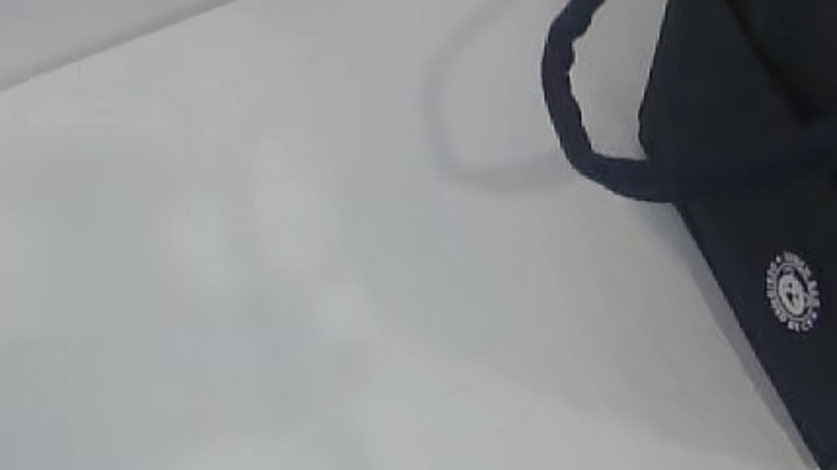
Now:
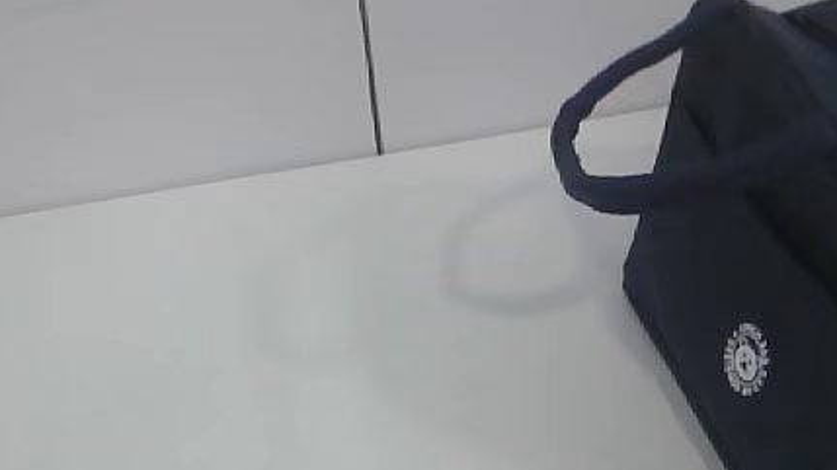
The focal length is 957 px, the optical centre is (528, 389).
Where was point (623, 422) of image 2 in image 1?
[653, 335]
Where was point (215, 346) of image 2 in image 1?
[191, 283]
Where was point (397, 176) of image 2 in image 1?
[349, 1]
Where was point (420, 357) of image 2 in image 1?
[419, 272]
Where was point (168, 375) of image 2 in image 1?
[149, 330]
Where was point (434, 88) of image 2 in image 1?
out of view
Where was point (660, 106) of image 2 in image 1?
out of view
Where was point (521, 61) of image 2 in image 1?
out of view
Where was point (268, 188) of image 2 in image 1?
[201, 38]
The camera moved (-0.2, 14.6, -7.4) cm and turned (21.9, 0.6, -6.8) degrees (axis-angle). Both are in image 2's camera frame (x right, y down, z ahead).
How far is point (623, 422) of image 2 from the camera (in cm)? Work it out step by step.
Match in image 1: (653, 335)
Lens distortion: small
Without the rotation = (653, 335) rotated by (-21.9, -0.6, 6.8) degrees = (633, 727)
Disparity in y = 727 - 422 = 305 px
Pixels from centre = 727 - 389 = 338 px
Depth = (focal length · move down - pixels from centre · move ahead) / disparity = (957 · 14.6 - 338 · (-7.4)) / 305 = (13972.2 - (-2501.2)) / 305 = 16473.4 / 305 = 54.0 cm
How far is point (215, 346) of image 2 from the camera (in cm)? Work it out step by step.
Match in image 1: (191, 283)
Lens distortion: small
Without the rotation = (191, 283) rotated by (-21.9, -0.6, 6.8) degrees = (165, 613)
Disparity in y = 613 - 346 = 267 px
Pixels from centre = 613 - 389 = 224 px
Depth = (focal length · move down - pixels from centre · move ahead) / disparity = (957 · 14.6 - 224 · (-7.4)) / 267 = (13972.2 - (-1657.6)) / 267 = 15629.8 / 267 = 58.5 cm
